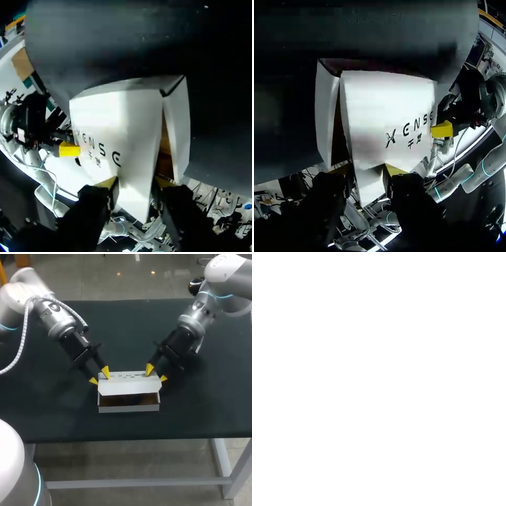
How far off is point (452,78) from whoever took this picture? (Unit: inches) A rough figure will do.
17

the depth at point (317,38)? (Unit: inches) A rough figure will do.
2

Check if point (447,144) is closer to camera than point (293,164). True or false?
False.

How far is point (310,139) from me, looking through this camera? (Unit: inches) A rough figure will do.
5

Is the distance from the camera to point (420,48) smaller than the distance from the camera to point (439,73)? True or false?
True.

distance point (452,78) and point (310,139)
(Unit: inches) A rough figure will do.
24

